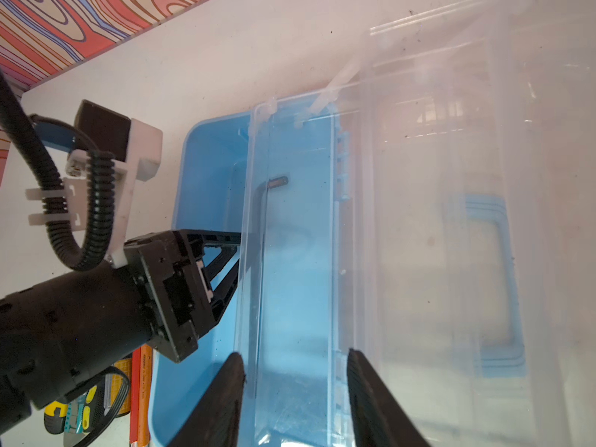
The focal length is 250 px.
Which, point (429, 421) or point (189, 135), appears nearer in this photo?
point (429, 421)

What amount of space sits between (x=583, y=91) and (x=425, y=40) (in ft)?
0.444

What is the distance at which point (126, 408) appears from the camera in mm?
282

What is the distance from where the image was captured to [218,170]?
0.288 meters

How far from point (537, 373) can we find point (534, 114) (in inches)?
7.48

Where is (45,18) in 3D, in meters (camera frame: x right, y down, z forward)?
(-0.468, -0.358, 0.448)

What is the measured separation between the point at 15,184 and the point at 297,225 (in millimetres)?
632

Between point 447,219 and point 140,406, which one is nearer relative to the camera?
point 447,219

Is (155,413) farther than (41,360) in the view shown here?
Yes

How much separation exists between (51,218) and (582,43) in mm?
397

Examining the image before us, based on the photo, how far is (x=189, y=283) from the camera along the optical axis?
0.155 m

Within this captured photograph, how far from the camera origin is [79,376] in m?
0.125

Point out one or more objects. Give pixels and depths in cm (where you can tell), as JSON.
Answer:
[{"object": "L-shaped hex key", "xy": [257, 216]}, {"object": "blue handle", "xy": [501, 278], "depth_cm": 20.0}]

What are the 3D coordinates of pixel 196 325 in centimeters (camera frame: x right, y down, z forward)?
(-6.4, 6.0, 15.6)

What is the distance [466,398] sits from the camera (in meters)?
0.193

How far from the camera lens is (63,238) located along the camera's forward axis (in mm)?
124

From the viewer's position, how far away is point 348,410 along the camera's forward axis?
5.77 inches

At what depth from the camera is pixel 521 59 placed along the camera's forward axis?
0.227 meters
